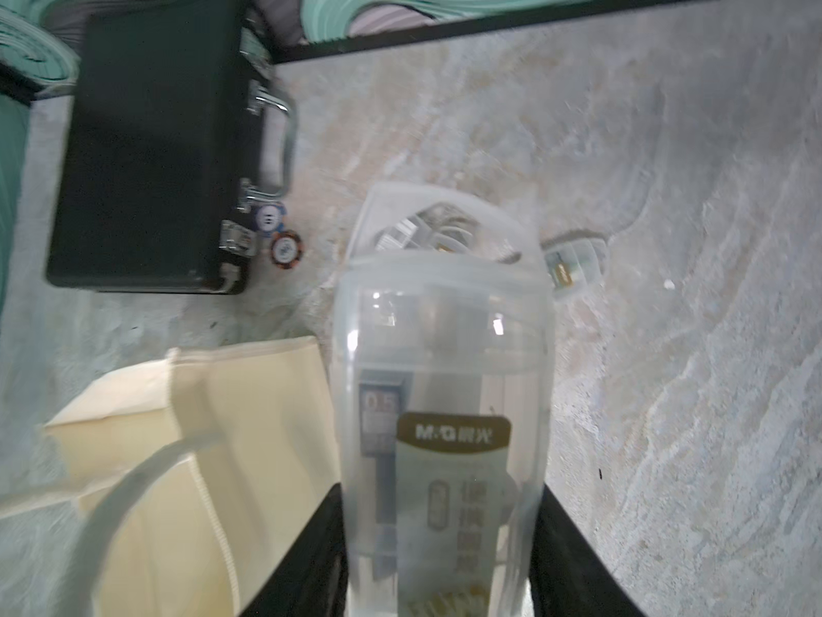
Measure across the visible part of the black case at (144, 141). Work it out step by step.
Physical size ≈ 21.7 cm
Opposite edges: (69, 134), (258, 154)
Size in the image = √((258 − 69)² + (154 − 134)²) = 190 px
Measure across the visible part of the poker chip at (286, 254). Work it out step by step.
Physical size ≈ 4.2 cm
Opposite edges: (286, 230), (286, 269)
Size in the image = 269 − 230 = 39 px
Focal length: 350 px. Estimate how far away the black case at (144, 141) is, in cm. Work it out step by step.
Distance = focal length × physical size ÷ size in the image = 350 × 21.7 ÷ 190 = 40.0 cm
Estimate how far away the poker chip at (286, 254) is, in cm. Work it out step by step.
Distance = focal length × physical size ÷ size in the image = 350 × 4.2 ÷ 39 = 37.7 cm
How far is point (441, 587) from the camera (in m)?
0.074
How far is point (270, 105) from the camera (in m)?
0.407
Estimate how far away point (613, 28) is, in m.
0.358
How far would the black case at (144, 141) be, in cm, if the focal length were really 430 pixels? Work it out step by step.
Distance = focal length × physical size ÷ size in the image = 430 × 21.7 ÷ 190 = 49.1 cm
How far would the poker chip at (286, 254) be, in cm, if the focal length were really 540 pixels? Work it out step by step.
Distance = focal length × physical size ÷ size in the image = 540 × 4.2 ÷ 39 = 58.2 cm
